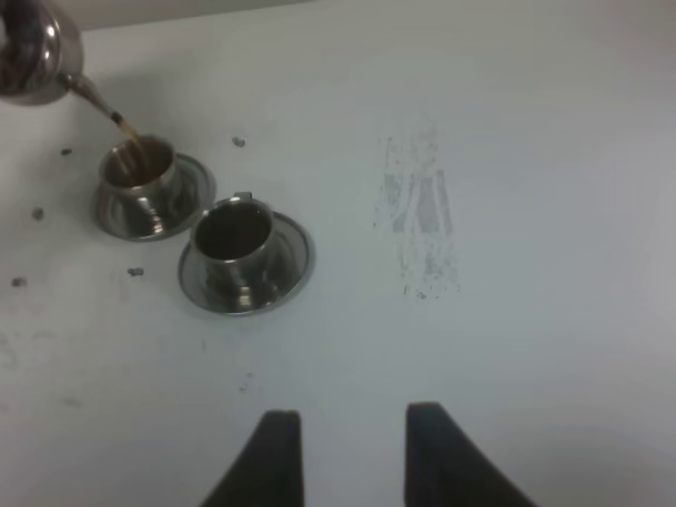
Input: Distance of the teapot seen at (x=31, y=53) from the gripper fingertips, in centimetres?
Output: Roughly 36.8 centimetres
